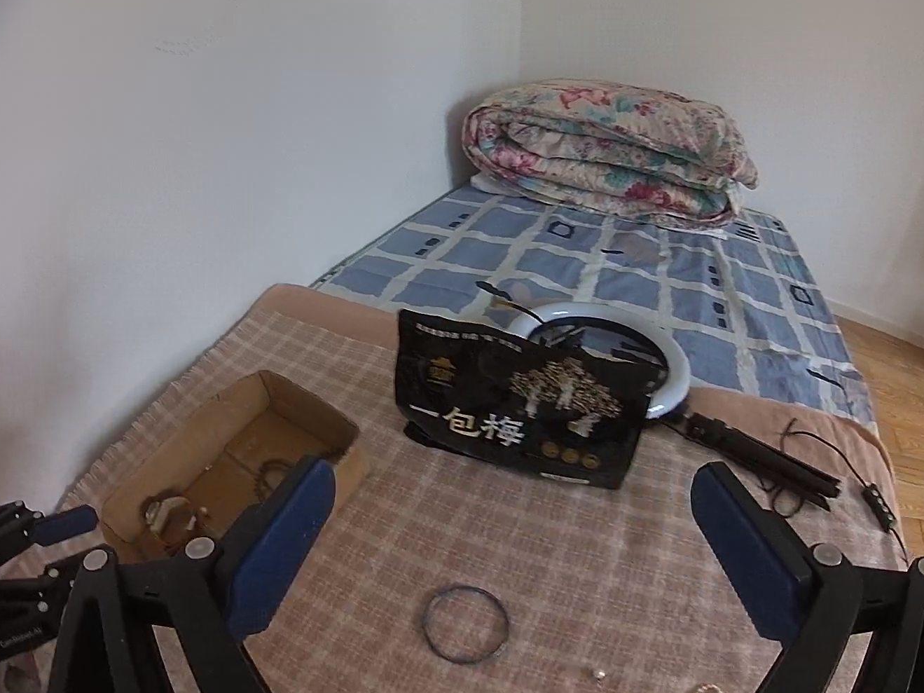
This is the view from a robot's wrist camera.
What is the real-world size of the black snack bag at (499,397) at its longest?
around 0.232m

